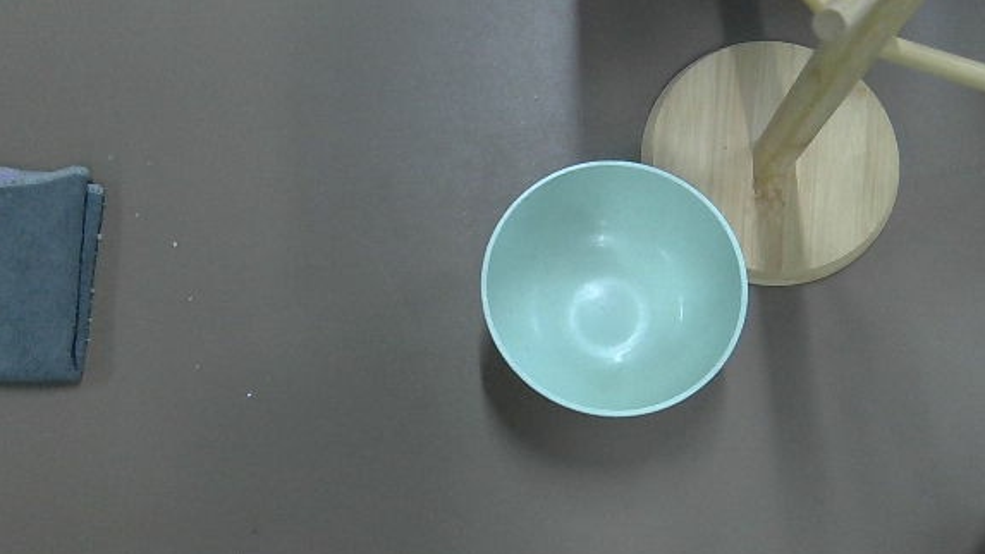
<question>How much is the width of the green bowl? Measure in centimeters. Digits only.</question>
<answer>13.4</answer>
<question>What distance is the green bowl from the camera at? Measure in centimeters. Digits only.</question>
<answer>44.9</answer>
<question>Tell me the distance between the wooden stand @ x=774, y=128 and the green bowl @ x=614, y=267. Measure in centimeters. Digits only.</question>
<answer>11.2</answer>
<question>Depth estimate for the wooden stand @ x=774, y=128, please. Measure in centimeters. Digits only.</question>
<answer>42.1</answer>
